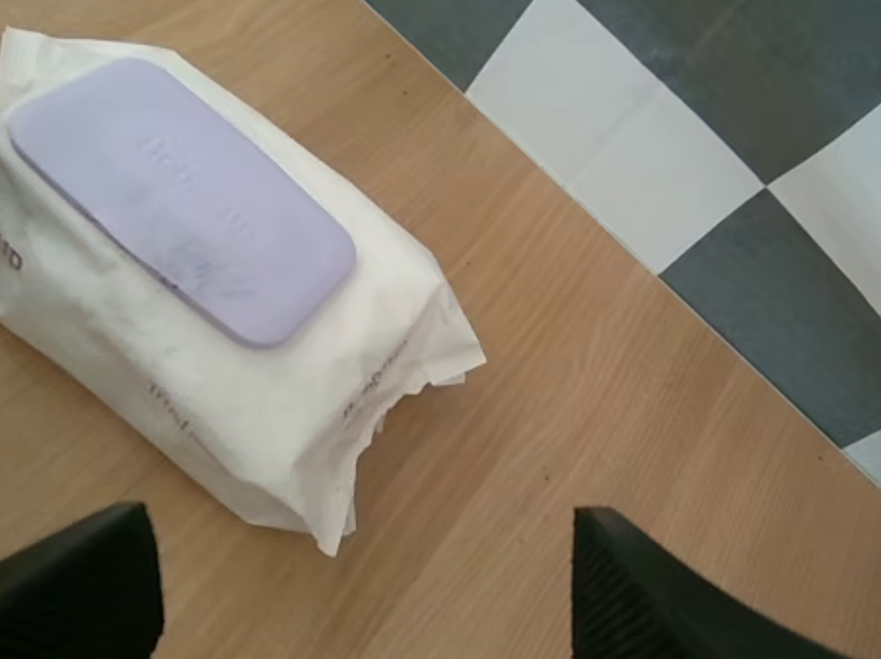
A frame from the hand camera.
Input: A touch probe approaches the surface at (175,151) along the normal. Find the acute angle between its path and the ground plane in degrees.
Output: 82
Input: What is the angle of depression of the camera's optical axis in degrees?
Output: 56
